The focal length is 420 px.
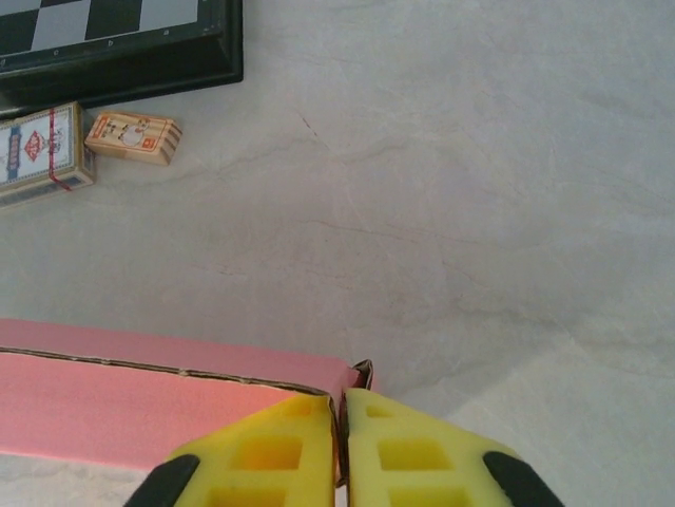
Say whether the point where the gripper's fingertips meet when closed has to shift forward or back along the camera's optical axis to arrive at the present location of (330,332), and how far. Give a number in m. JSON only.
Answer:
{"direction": "forward", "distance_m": 0.139}

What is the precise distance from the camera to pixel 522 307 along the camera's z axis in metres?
0.223

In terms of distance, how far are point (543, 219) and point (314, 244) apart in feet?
0.441

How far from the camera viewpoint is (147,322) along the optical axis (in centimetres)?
24.8

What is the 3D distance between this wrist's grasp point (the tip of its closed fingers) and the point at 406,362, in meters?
0.136

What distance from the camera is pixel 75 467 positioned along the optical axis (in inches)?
8.86

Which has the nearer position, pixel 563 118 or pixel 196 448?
pixel 196 448

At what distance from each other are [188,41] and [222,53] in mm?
23

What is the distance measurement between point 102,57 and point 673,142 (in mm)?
365

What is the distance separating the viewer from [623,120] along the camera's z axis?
25.3cm

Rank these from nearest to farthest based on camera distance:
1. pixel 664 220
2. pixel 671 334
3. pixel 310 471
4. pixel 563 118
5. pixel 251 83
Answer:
pixel 310 471, pixel 671 334, pixel 664 220, pixel 563 118, pixel 251 83

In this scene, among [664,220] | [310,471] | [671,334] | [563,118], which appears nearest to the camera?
[310,471]

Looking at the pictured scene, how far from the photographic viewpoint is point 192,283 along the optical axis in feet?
0.831

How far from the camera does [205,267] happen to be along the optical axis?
0.256 metres

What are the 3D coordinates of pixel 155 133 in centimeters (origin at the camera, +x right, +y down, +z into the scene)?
(-12.0, -8.2, 27.9)

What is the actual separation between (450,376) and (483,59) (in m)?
0.213

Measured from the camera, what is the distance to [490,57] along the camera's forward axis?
283 mm

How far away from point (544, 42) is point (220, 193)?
243 mm

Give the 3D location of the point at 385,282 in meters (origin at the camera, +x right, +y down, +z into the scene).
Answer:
(0.030, 0.016, 0.238)

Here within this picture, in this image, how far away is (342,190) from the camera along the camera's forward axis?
26.2cm

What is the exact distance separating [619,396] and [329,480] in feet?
0.674

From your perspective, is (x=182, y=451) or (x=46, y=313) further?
(x=46, y=313)

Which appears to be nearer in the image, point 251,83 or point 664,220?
point 664,220

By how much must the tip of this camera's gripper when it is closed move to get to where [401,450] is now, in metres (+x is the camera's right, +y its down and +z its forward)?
(0.010, -0.001, -0.021)

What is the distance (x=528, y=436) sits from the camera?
202 mm

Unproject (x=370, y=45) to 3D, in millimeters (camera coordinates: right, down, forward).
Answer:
(28, -152, 300)

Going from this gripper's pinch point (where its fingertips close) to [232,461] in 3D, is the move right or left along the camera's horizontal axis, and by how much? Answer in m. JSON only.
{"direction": "left", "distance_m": 0.017}
